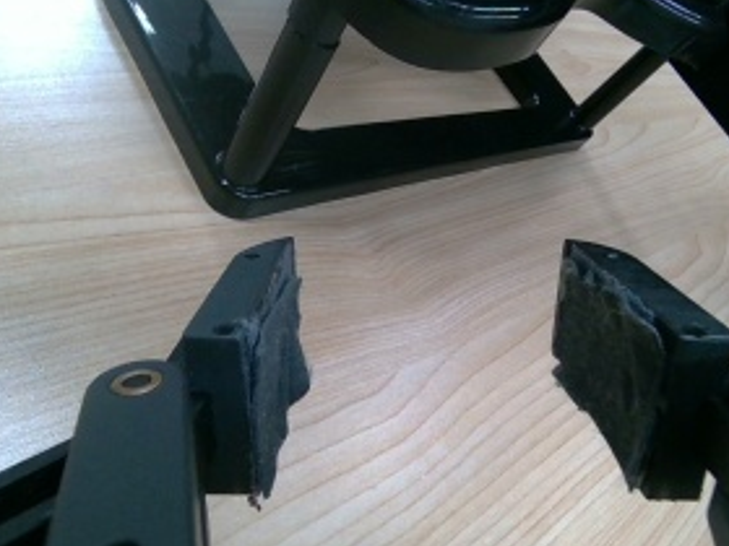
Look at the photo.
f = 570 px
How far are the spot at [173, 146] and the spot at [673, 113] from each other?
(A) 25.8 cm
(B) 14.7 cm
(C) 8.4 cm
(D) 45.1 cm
D

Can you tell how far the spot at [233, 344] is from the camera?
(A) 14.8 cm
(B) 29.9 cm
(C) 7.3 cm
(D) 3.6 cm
C

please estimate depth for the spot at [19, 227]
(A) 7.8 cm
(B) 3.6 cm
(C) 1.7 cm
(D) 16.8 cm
D

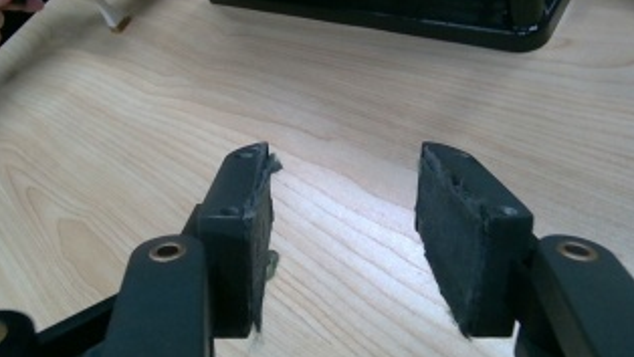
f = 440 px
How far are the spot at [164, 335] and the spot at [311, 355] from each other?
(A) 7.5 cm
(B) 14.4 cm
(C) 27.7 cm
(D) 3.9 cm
B

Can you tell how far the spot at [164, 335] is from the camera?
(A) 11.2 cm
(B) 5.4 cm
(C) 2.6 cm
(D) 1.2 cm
B

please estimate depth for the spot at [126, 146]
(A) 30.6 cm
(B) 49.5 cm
A

